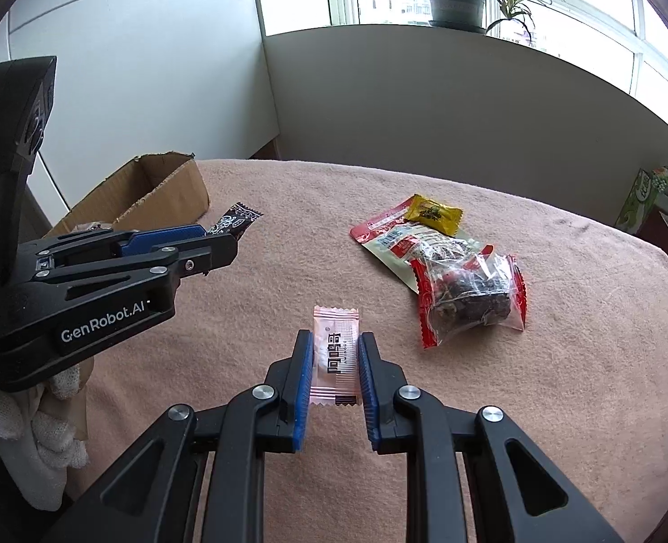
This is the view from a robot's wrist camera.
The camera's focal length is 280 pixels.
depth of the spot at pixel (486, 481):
5 centimetres
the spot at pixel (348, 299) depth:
19 centimetres
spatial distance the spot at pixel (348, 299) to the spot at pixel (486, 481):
15 centimetres
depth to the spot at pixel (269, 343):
17 centimetres
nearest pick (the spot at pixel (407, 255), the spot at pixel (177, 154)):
The spot at pixel (407, 255)
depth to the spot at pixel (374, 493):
10 centimetres
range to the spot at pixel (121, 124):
30 centimetres
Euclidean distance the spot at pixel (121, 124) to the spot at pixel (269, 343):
44 centimetres
